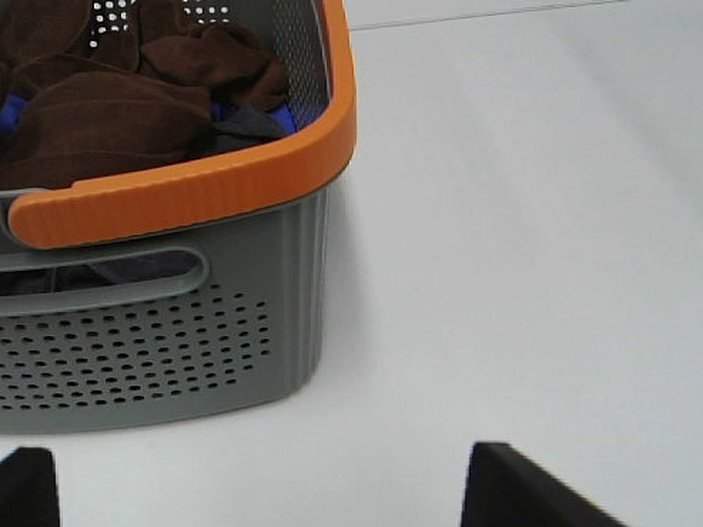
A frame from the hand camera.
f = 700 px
Input: How far ahead of the fingertips, along the approach axis, is the towel at pixel x=111, y=120, in cm? Format: JSON
Output: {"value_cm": 31.8}
Input: vertical gripper-frame offset to the towel at pixel x=111, y=120, in cm? Format: JSON Count down as positive.
Output: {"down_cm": -3.1}
Input: The towel at pixel x=111, y=120 on the left side of the tool? Format: JSON
Output: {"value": true}
